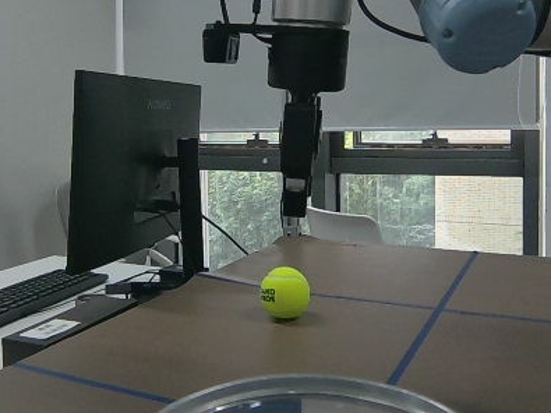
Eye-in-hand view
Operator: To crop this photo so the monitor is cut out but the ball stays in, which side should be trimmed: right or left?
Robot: left
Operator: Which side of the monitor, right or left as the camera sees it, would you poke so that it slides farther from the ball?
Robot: right
